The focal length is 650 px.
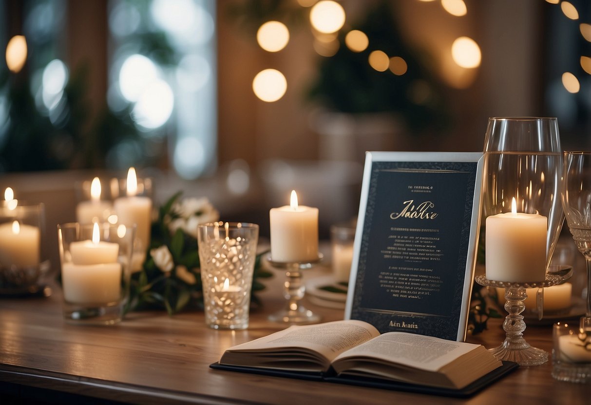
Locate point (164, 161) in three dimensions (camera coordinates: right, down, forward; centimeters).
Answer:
(-144, -45, 707)

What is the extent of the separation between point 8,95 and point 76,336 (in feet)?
12.1

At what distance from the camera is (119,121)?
15.8 feet

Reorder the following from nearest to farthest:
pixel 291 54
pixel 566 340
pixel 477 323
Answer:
pixel 566 340 < pixel 477 323 < pixel 291 54

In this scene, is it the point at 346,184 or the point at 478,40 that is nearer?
the point at 346,184

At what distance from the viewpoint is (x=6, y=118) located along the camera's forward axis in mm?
4363

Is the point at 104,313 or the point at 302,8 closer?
the point at 104,313

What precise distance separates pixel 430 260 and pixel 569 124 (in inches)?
193

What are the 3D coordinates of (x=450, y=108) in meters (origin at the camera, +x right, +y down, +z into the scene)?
(1.50, -0.91, 6.24)

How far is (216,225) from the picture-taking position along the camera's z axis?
1.18m

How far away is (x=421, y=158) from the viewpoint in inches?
44.9

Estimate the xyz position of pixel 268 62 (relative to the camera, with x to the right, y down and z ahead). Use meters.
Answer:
(-0.32, -1.68, 7.72)

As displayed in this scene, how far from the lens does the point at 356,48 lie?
281cm

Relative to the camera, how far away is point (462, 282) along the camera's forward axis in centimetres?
104

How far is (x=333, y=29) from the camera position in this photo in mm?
2537

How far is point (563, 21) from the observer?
549 cm

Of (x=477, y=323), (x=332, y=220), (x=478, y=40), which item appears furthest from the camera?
(x=478, y=40)

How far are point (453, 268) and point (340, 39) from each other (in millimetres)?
1881

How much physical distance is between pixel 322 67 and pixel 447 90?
4.09 ft

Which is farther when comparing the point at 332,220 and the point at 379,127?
the point at 379,127

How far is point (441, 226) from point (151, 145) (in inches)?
197

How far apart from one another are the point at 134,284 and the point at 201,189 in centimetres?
341

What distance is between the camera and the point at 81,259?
124 cm
